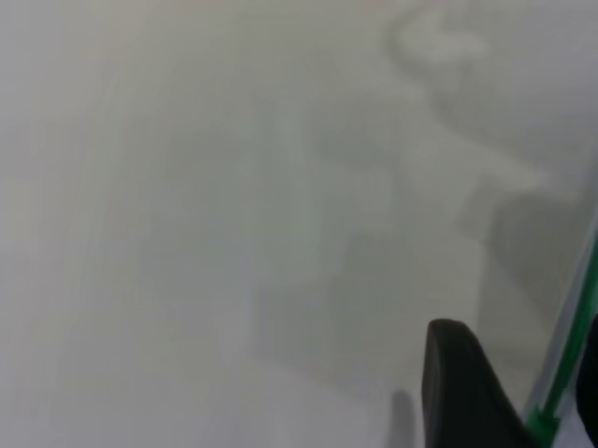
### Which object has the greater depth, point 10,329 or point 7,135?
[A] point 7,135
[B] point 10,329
A

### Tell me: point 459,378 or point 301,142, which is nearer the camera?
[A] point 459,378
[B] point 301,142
A

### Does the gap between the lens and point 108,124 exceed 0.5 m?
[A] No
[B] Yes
A

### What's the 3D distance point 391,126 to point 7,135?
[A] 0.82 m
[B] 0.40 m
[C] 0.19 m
C

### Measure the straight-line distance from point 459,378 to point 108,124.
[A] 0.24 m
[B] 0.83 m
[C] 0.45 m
A

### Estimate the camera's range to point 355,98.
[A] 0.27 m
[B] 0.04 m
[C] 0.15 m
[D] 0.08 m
A

